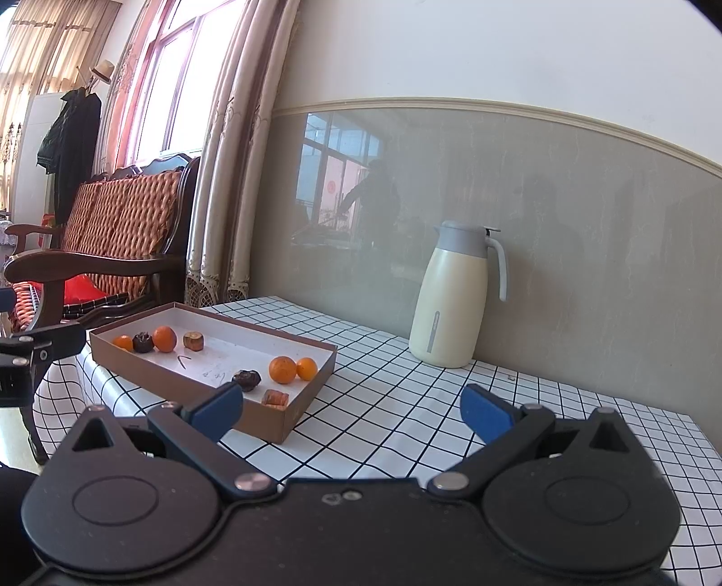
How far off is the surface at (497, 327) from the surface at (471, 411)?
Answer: 60.4 centimetres.
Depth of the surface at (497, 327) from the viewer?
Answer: 66.9 centimetres.
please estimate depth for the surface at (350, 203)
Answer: 80.8 centimetres.
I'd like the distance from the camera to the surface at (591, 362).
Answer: 57.1 centimetres.
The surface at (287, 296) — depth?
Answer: 93.4 centimetres.
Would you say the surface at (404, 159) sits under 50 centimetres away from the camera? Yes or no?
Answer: No.
